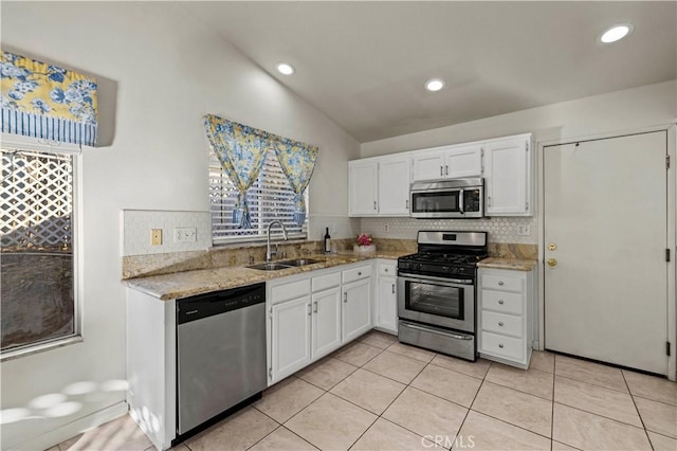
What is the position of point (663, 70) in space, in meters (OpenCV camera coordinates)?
(2.56, -1.22, 2.40)

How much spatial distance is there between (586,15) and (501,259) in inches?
79.5

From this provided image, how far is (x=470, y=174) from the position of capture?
3.19m

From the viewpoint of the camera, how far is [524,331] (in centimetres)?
265

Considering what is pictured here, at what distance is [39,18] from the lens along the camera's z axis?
1791 mm

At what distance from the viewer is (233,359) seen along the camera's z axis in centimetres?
204

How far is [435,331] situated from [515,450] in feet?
4.21

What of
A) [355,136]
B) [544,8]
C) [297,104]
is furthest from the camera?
[355,136]

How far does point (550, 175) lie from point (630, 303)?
1.32 meters

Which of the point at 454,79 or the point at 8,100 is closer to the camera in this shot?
the point at 8,100

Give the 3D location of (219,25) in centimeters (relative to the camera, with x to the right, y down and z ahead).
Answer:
(-100, -168, 258)

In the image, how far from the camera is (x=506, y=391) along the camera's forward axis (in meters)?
2.37

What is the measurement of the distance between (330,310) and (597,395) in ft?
7.07

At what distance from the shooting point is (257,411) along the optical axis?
7.05 feet

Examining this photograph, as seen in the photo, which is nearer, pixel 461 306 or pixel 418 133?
pixel 461 306

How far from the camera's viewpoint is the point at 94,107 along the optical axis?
1.92m

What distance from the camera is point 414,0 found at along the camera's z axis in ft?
6.78

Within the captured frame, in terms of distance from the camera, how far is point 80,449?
1785 mm

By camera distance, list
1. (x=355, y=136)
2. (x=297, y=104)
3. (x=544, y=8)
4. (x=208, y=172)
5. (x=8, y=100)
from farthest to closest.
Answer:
(x=355, y=136) > (x=297, y=104) > (x=208, y=172) > (x=544, y=8) > (x=8, y=100)

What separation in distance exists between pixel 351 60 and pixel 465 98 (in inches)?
48.8

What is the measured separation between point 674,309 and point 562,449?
69.5 inches

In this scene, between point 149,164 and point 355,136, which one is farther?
point 355,136

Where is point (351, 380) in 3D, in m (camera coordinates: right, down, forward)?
(0.11, 1.29, 2.54)
